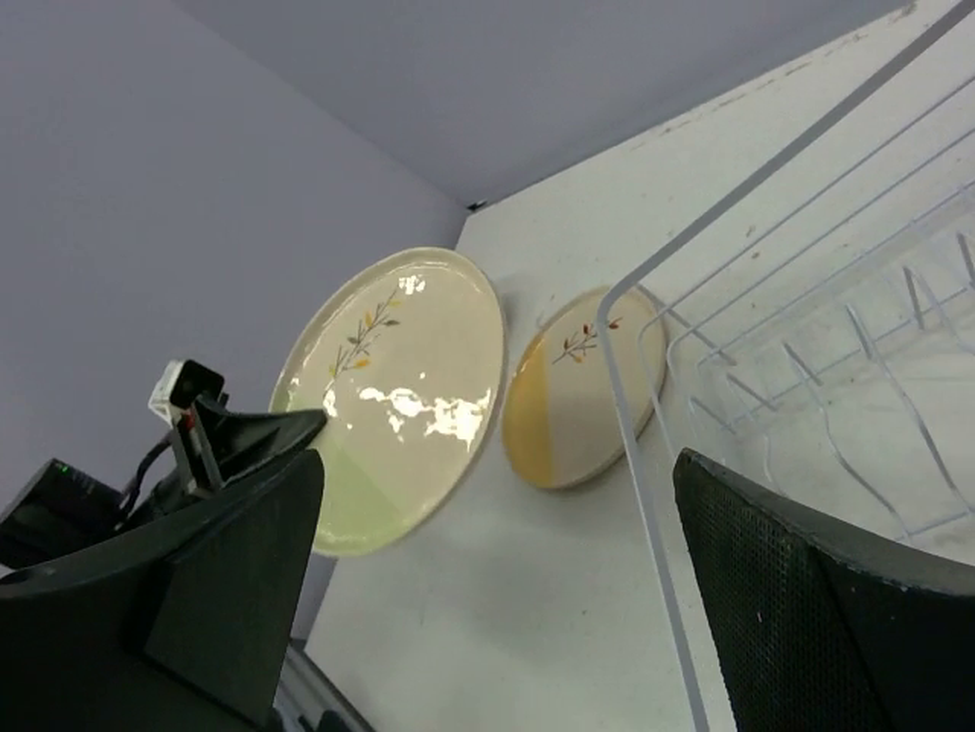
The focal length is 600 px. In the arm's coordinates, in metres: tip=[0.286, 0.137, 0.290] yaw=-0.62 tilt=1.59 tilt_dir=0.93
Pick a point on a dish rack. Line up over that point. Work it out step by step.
Dish rack: at (820, 351)
Where the gripper would land: (943, 661)
Gap right in the picture ≈ 0.012 m, ignoring height (the point only appears left of the landing spot because of the viewpoint)
Gap up in the picture ≈ 0.192 m
Picture right, in the arm's axes = (cos(yaw), sin(yaw)) = (cos(-0.62), sin(-0.62)) = (0.814, -0.581)
Picture up, in the arm's axes = (-sin(yaw), cos(yaw)) = (0.581, 0.814)
Move = gap right · picture right + gap up · picture up = 0.012 · (0.814, -0.581) + 0.192 · (0.581, 0.814) = (0.121, 0.149) m
Goal = tip + move = (0.286, 0.137) + (0.121, 0.149) = (0.407, 0.286) m
Length of the move = √(0.121² + 0.149²) = 0.192 m
Lined up already (within 0.02 m)? 0.192 ≥ 0.02, so no
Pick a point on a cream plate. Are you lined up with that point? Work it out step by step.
Cream plate: at (401, 354)
Where the gripper would land: (943, 661)
Gap right in the picture ≈ -0.145 m
Gap up in the picture ≈ 0.165 m
Picture right, in the arm's axes = (cos(yaw), sin(yaw)) = (cos(-0.62), sin(-0.62)) = (0.814, -0.581)
Picture up, in the arm's axes = (-sin(yaw), cos(yaw)) = (0.581, 0.814)
Move = gap right · picture right + gap up · picture up = -0.145 · (0.814, -0.581) + 0.165 · (0.581, 0.814) = (-0.022, 0.219) m
Goal = tip + move = (0.286, 0.137) + (-0.022, 0.219) = (0.264, 0.356) m
Length of the move = √((-0.022)² + 0.219²) = 0.220 m
Lined up (within 0.02 m)? 0.220 ≥ 0.02, so no
